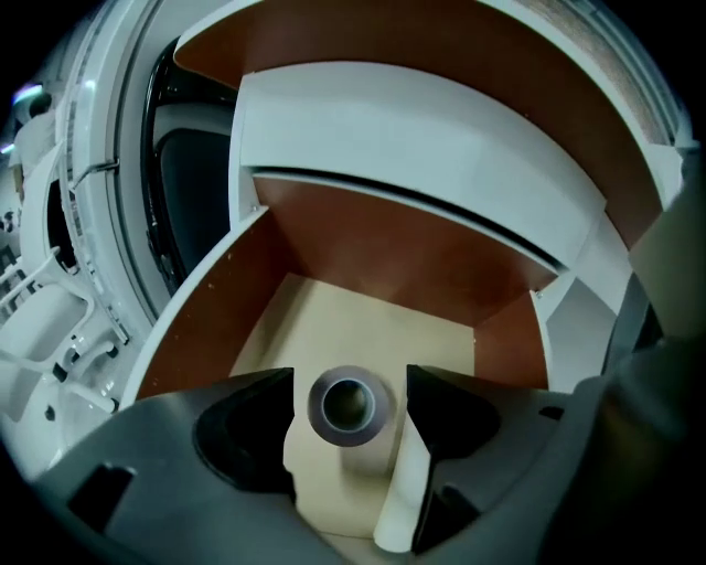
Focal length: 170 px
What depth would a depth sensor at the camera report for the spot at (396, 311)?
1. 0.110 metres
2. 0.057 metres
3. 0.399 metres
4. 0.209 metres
4
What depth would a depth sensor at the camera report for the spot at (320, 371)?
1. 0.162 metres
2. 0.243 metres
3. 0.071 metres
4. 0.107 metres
1
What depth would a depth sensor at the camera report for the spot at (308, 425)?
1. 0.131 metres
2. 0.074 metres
1
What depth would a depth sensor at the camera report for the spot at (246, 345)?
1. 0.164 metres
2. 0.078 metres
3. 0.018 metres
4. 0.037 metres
1
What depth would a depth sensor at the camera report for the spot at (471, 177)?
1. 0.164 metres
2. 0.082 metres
2
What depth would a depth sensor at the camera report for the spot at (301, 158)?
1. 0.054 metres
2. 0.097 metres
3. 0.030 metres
2
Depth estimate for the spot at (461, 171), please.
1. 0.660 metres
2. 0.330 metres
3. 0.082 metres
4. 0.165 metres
3
